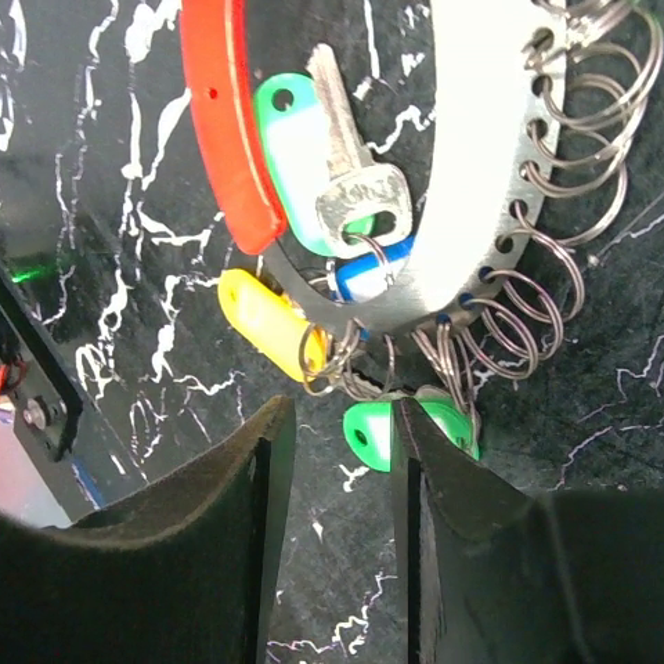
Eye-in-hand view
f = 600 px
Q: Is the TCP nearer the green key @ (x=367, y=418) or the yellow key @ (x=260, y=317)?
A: the green key
